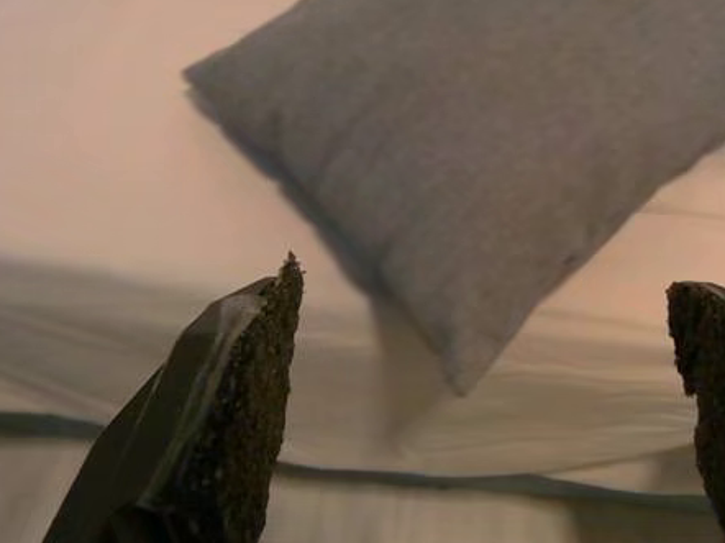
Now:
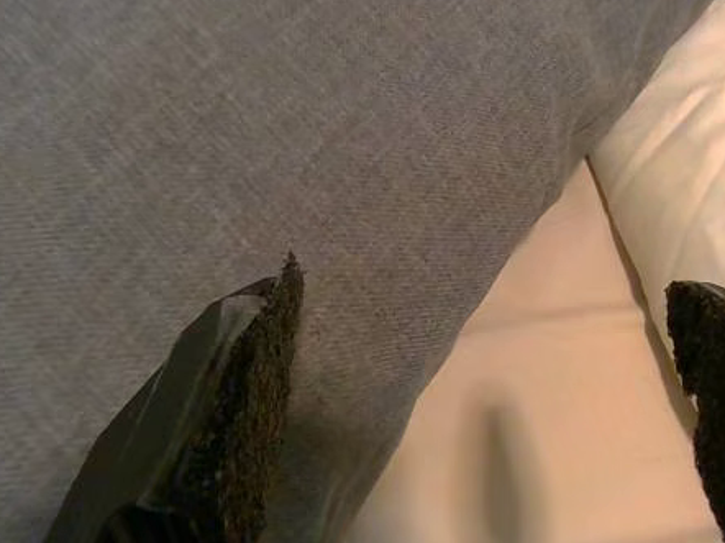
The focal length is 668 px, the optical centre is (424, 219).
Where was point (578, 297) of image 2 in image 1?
[713, 209]
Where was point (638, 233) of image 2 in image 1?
out of view
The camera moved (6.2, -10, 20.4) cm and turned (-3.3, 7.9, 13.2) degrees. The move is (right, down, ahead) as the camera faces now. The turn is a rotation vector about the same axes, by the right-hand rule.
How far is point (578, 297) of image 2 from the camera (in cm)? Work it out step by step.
Match in image 1: (713, 209)
Lens distortion: small
Without the rotation = (713, 209) rotated by (3.3, -7.9, -13.2) degrees = (597, 119)
Shift in y = 119 - 297 = -178 px
Pixels from centre = 119 - 219 = -100 px
Depth = (focal length * move down - pixels from centre * move ahead) / shift = (668 * (-10) - (-100) * 20.4) / (-178) = (-6680 - (-2040)) / (-178) = -4640 / (-178) = 26.1 cm
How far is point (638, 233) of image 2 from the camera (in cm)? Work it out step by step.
Match in image 1: out of view, so can't triangulate
Depth: about 26.4 cm
